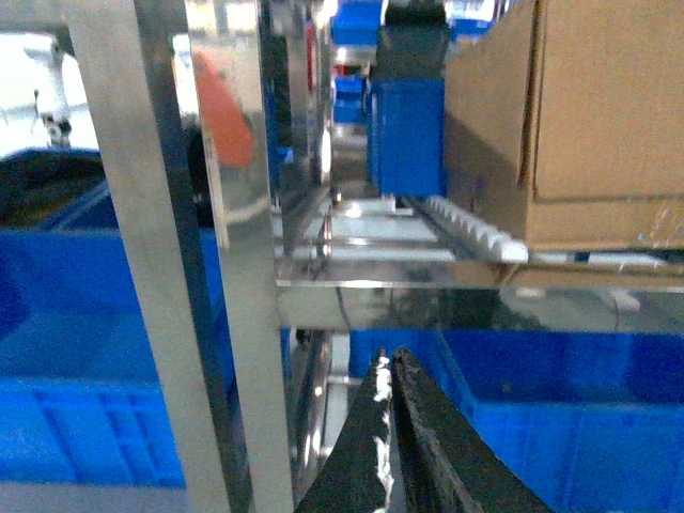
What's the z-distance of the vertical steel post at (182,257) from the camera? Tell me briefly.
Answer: The estimated depth of the vertical steel post at (182,257) from the camera is 28.4 centimetres.
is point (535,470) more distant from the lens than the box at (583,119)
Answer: yes
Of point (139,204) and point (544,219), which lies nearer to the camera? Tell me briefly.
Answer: Between point (544,219) and point (139,204), the nearer to the camera turns out to be point (139,204).
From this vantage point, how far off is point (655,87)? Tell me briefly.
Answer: The z-distance from the camera to point (655,87) is 32.1 centimetres.
